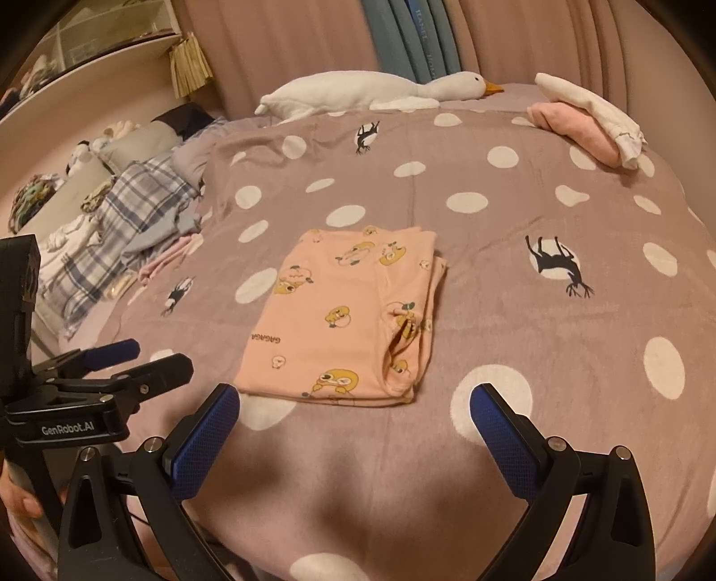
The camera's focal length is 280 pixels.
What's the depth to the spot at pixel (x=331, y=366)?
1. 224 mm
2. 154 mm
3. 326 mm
1. 224 mm
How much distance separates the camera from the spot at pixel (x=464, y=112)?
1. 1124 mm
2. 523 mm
2. 523 mm
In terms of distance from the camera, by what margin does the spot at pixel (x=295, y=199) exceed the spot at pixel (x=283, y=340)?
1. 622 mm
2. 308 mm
2. 308 mm
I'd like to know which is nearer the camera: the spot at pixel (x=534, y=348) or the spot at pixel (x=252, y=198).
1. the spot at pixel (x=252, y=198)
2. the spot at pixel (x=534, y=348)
2. the spot at pixel (x=534, y=348)
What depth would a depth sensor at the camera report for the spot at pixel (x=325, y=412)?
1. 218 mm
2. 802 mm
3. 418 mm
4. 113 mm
1. 218 mm
